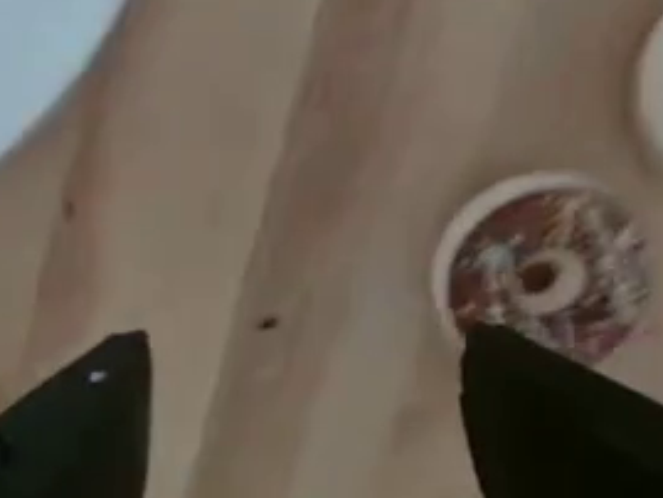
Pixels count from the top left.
> Tell me which of the small brown donut near (543, 269) and pixel (11, 62) is more distant from the lens.
The small brown donut near (543, 269).
> I need the actual distance from pixel (592, 326) to the small brown donut near (543, 269), not the on-screen one.
Roughly 0.021 m.
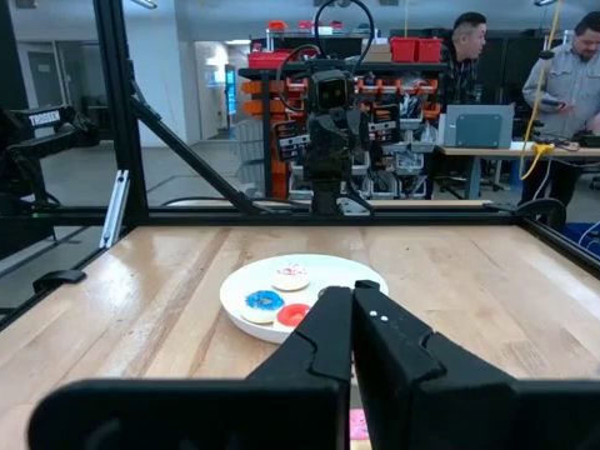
> Tell me which of pixel (516, 311) and pixel (351, 264) is more distant from the lens.
Pixel (351, 264).
> I need the actual distance from pixel (201, 334) to pixel (186, 99), not the on-screen one.
Roughly 4.780 m.
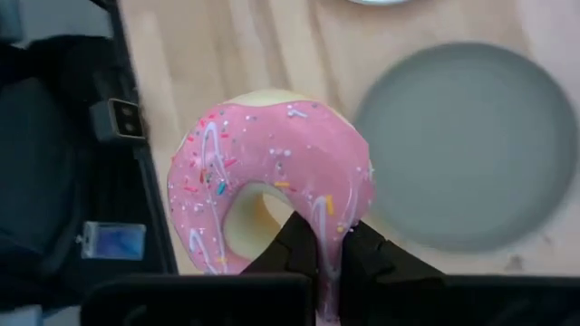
> Tell me which of pixel (334, 61) and pixel (330, 117) is more distant from the lens.
Pixel (334, 61).
> I need the actual distance from pixel (503, 243) to pixel (330, 117), not the on-screen one.
Roughly 0.265 m.
